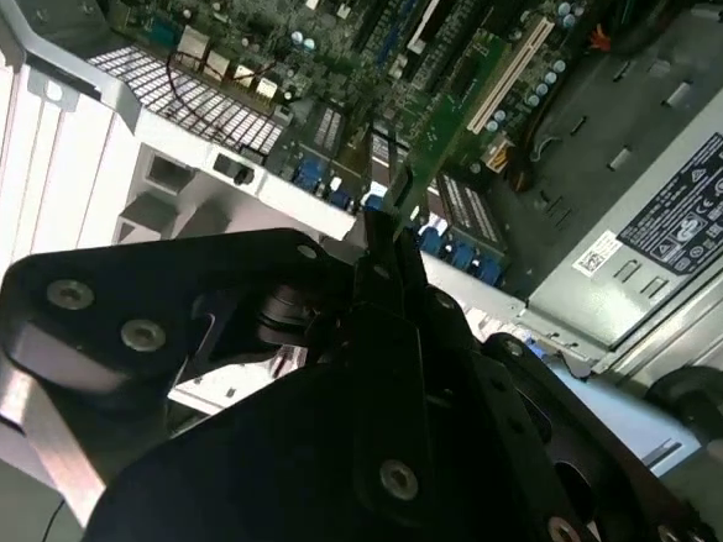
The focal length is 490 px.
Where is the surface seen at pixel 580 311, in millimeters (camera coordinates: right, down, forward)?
(124, 23, 279)

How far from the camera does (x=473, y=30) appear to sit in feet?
1.10

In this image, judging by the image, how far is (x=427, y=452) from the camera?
7.2 cm

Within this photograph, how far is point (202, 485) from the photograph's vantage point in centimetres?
6.0

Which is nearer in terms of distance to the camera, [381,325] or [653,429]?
[381,325]

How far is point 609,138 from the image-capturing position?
0.28 m

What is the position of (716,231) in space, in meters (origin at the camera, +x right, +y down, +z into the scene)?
(0.181, -0.020, 0.250)

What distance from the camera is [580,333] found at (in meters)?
0.28

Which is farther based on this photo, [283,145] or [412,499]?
[283,145]

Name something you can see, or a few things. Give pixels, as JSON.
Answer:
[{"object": "narrow green strip", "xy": [439, 121]}]

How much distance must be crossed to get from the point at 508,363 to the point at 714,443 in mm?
499

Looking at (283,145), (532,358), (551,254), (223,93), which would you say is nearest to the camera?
(532,358)

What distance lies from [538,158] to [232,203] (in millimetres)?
251

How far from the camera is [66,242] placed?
18.17 inches

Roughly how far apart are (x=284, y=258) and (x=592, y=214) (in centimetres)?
20.6

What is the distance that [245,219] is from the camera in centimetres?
43.3

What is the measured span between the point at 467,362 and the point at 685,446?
560 mm

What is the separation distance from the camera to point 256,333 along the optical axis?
4.34 inches
